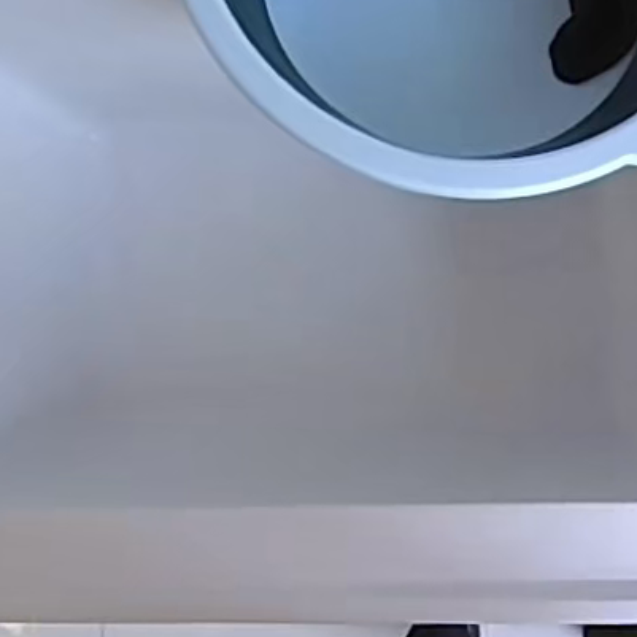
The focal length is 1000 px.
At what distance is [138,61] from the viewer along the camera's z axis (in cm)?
72.4

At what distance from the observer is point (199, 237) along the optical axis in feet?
2.58

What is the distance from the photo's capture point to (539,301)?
834 mm

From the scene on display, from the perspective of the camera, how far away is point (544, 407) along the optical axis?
83.5cm

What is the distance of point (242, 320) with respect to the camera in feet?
2.66

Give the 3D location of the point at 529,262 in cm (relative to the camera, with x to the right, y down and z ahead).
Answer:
(18.0, -4.7, 83.2)

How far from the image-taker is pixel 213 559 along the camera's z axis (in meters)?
0.81

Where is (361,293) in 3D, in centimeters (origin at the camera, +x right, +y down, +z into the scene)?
(3.8, -2.1, 84.0)

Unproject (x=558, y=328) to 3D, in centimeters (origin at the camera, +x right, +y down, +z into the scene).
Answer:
(20.5, 0.8, 83.1)

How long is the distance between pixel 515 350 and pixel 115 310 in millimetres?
328

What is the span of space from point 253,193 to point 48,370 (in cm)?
20.7

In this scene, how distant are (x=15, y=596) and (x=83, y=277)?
220mm

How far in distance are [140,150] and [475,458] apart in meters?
0.37

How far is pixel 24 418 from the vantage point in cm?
70.2

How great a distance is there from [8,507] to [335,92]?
348mm

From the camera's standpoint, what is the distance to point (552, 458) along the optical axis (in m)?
0.83

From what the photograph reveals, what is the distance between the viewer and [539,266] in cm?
83.0
